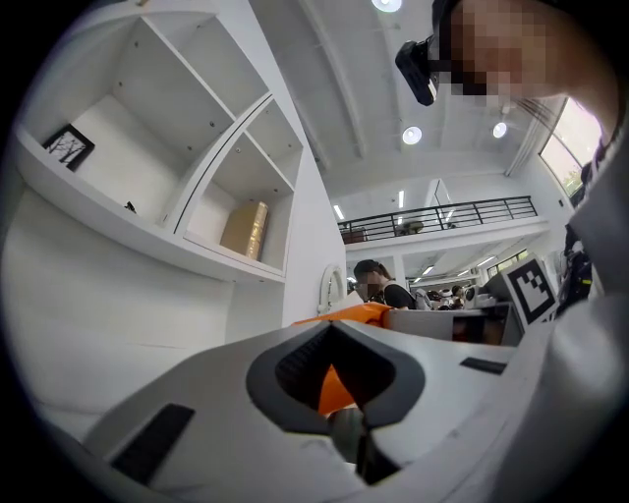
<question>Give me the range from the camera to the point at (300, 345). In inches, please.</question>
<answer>2.9in</answer>
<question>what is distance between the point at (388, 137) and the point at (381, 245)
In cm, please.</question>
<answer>338.2cm</answer>
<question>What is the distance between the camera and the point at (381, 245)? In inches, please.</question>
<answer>151.3in</answer>
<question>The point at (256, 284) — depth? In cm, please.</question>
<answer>42.7cm</answer>
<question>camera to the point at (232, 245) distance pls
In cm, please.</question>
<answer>42.2cm</answer>
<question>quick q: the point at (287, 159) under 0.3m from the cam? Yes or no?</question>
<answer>no</answer>
